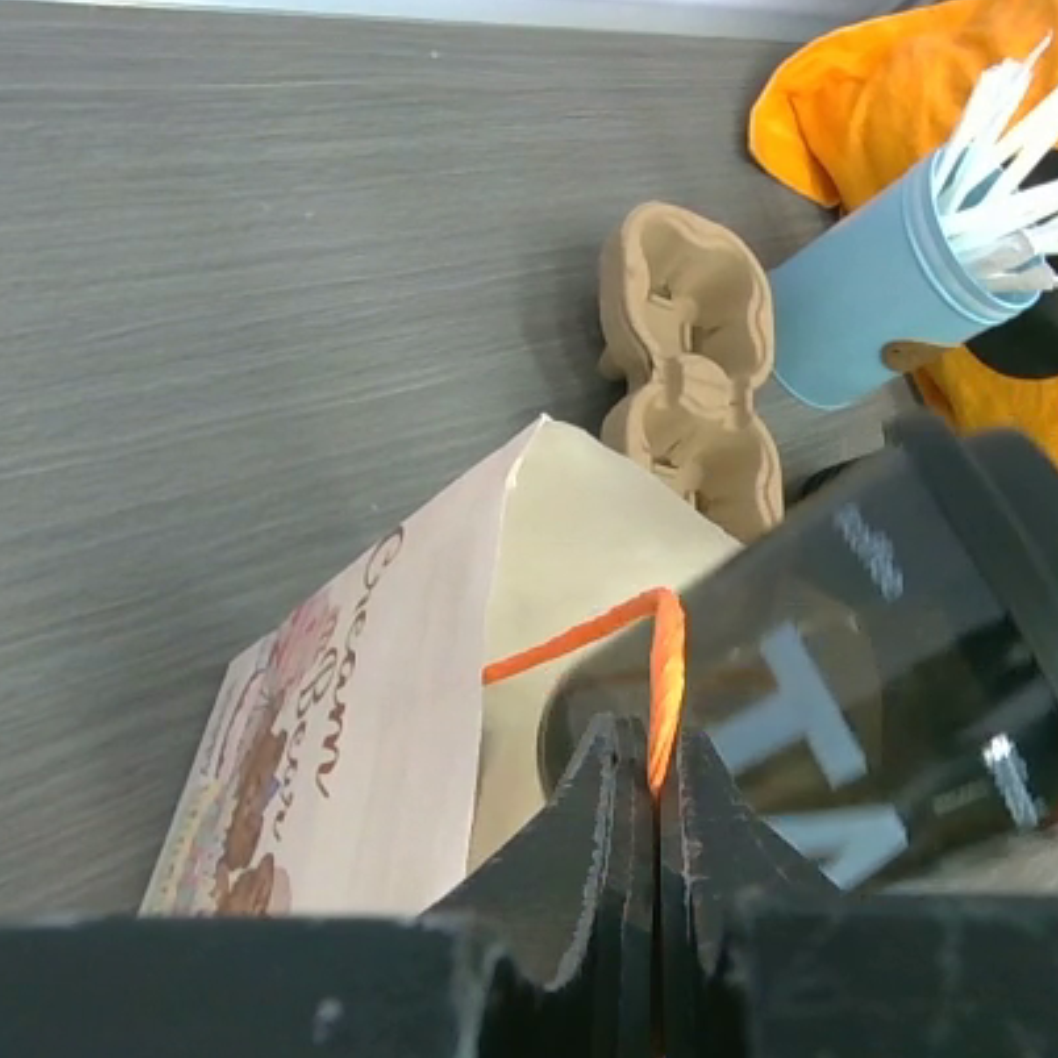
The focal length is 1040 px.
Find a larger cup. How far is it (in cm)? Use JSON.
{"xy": [930, 669], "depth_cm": 16.9}
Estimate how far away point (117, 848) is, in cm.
40.5
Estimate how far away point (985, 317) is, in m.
0.603
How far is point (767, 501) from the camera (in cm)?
57.3
